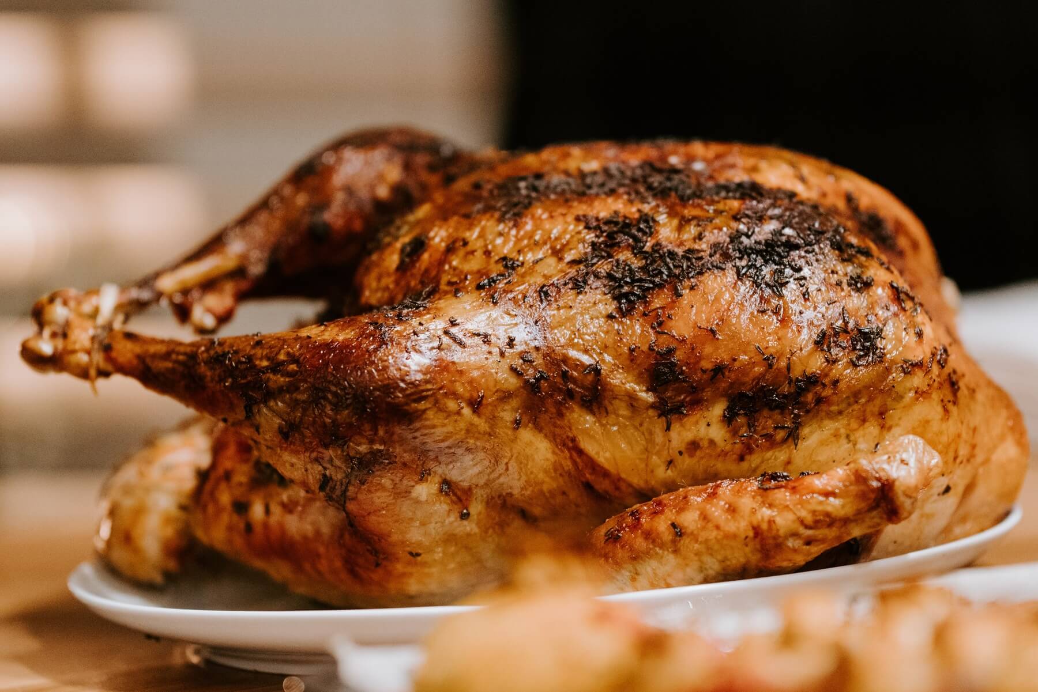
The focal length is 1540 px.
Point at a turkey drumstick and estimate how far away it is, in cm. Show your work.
Pixel: (289, 230)
Edges: (36, 317), (457, 150)
Apparent size = sqrt((457 - 36)**2 + (317 - 150)**2) = 453 px
Real size ~ 20.6 cm
Depth = focal length * real size / apparent size = 1540 * 20.6 / 453 = 70.0 cm
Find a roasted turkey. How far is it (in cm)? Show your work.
Pixel: (552, 375)
Edges: (29, 361), (974, 369)
Apparent size = sqrt((974 - 29)**2 + (369 - 361)**2) = 945 px
Real size ~ 34.4 cm
Depth = focal length * real size / apparent size = 1540 * 34.4 / 945 = 56.1 cm
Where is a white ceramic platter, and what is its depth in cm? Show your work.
Pixel: (308, 631)
Edges: (83, 602), (1013, 522)
Apparent size = sqrt((1013 - 83)**2 + (602 - 522)**2) = 933 px
Real size ~ 32.9 cm
Depth = focal length * real size / apparent size = 1540 * 32.9 / 933 = 54.3 cm
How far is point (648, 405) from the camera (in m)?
0.543
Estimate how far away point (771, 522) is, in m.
0.519
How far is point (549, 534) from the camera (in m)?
0.570
